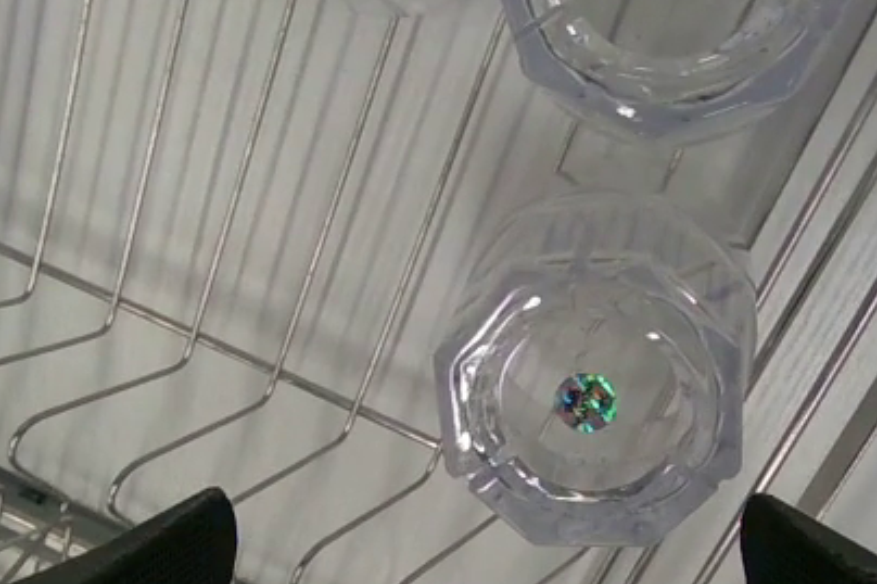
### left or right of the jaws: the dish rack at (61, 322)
Left.

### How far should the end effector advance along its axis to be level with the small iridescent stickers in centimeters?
Approximately 3.4 cm.

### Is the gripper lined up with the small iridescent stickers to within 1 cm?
No.

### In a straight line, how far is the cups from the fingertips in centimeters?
Approximately 6.6 cm.

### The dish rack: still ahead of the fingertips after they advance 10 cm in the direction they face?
Yes.

